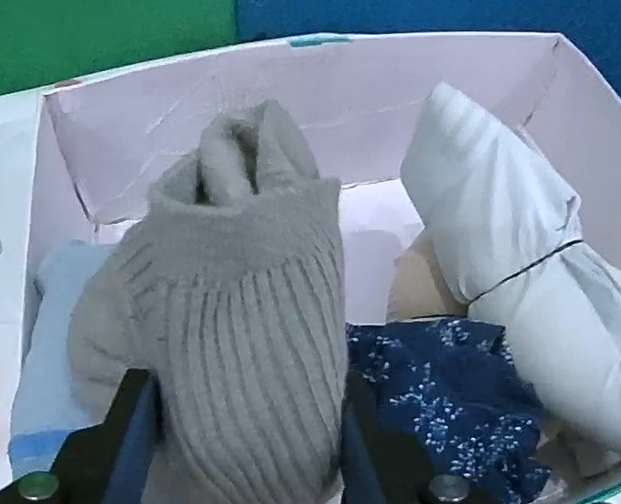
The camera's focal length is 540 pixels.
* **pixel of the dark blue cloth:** 445,398
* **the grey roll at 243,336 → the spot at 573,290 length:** 15 centimeters
